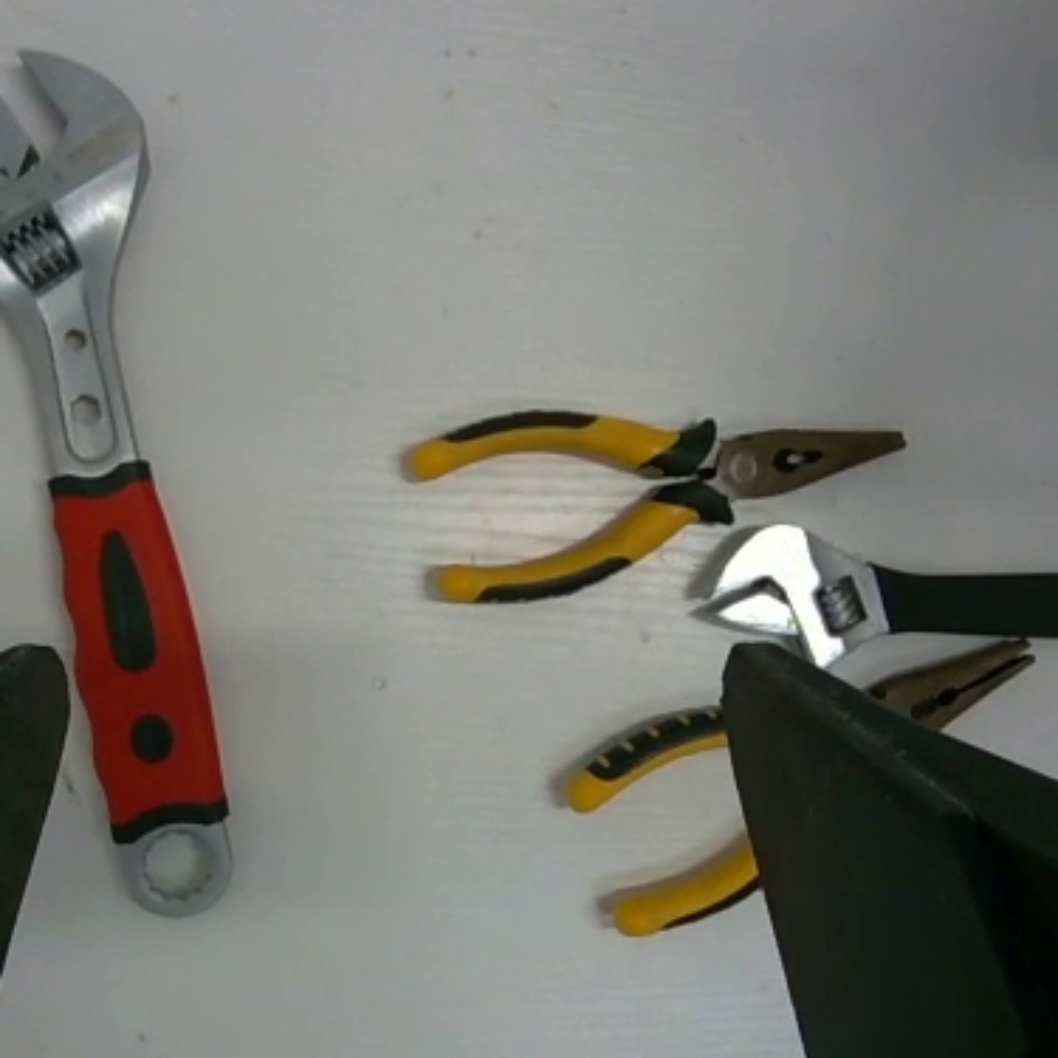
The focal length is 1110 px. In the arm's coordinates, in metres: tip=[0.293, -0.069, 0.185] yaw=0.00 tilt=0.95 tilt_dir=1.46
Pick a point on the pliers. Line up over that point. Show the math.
Pliers: pixel (794, 458)
Going straight down, the gripper lands at: (327, 636)
Offset right in the picture ≈ 0.150 m
Offset up in the picture ≈ 0.055 m
Picture right, in the arm's axes = (cos(yaw), sin(yaw)) = (cos(0.00), sin(0.00)) = (1.000, 0.000)
Picture up, in the arm's axes = (-sin(yaw), cos(yaw)) = (0.000, 1.000)
Move = offset right × picture right + offset up × picture up = 0.150 × (1.000, 0.000) + 0.055 × (0.000, 1.000) = (0.150, 0.055) m
Target = tip + move = (0.293, -0.069) + (0.150, 0.055) = (0.443, -0.014) m
Length of the move = √(0.150² + 0.055²) = 0.160 m
Lined up already (within 0.02 m)? 0.160 ≥ 0.02, so no
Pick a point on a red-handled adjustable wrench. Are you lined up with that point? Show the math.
Red-handled adjustable wrench: pixel (40, 241)
Going straight down, the gripper lands at: (327, 636)
Offset right in the picture ≈ -0.082 m
Offset up in the picture ≈ 0.114 m
Picture right, in the arm's axes = (cos(yaw), sin(yaw)) = (cos(0.00), sin(0.00)) = (1.000, 0.000)
Picture up, in the arm's axes = (-sin(yaw), cos(yaw)) = (0.000, 1.000)
Move = offset right × picture right + offset up × picture up = -0.082 × (1.000, 0.000) + 0.114 × (0.000, 1.000) = (-0.082, 0.114) m
Target = tip + move = (0.293, -0.069) + (-0.082, 0.114) = (0.211, 0.045) m
Length of the move = √((-0.082)² + 0.114²) = 0.140 m
Lined up (within 0.02 m)? 0.140 ≥ 0.02, so no
